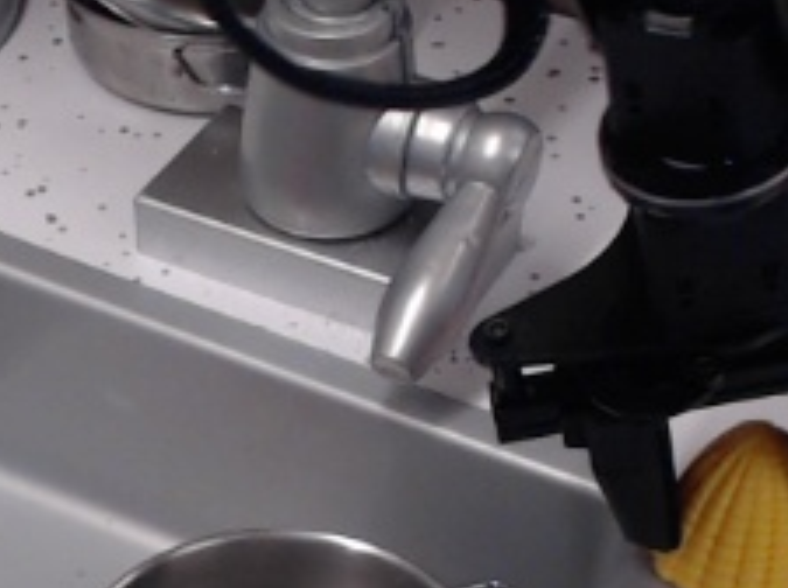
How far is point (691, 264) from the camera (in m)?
0.410
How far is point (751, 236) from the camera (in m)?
0.405
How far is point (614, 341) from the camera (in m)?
0.430
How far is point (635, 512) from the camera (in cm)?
46.1
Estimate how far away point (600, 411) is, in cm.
43.9
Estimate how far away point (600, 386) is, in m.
0.442
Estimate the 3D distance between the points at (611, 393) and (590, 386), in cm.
0.5
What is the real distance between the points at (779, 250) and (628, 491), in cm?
6.9
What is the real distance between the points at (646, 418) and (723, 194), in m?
0.065
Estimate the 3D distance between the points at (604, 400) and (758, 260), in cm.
4.6
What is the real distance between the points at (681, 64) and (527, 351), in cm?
7.6
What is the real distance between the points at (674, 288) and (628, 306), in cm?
2.1
